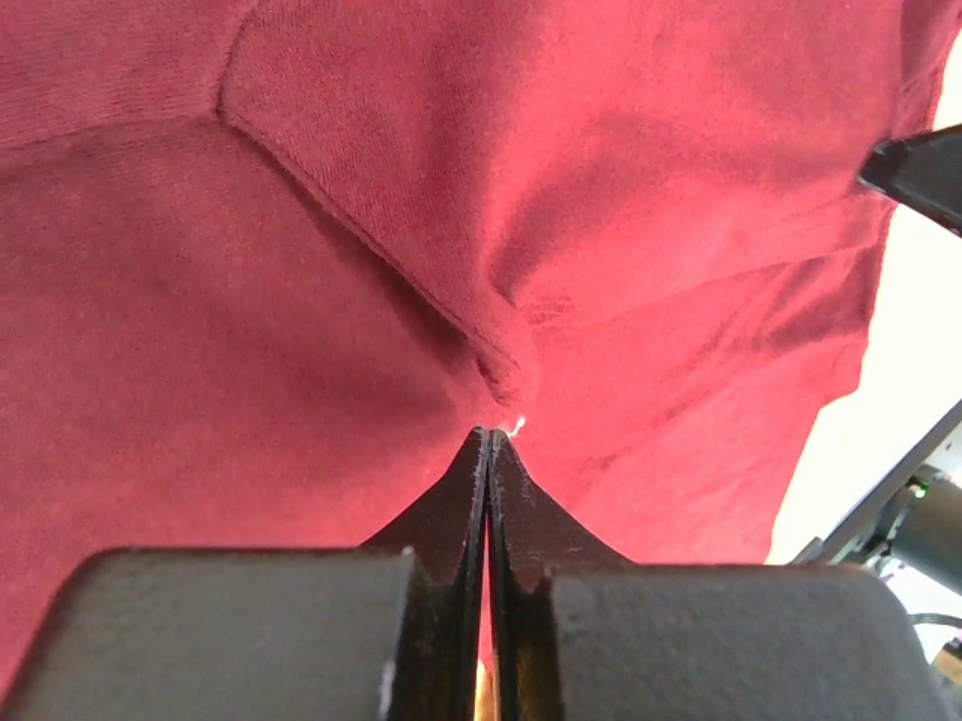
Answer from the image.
Question: The cloth @ (316, 239): nearer than 10 centimetres to the end effector's fingertips? Return a boolean.
Answer: true

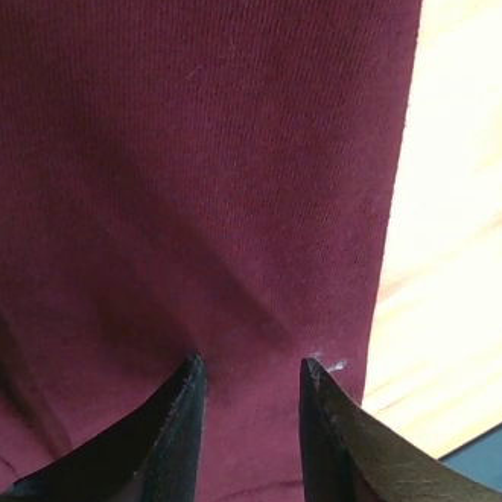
Question: The maroon cloth @ (69, 158): nearer than 10 centimetres to the end effector's fingertips? Return a boolean.
Answer: true

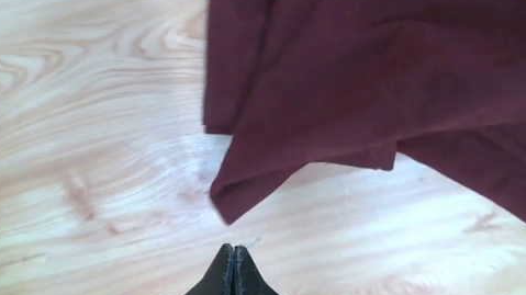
Question: The cloth @ (362, 47): nearer than 8 centimetres to the end effector's fingertips? Return a boolean.
Answer: false

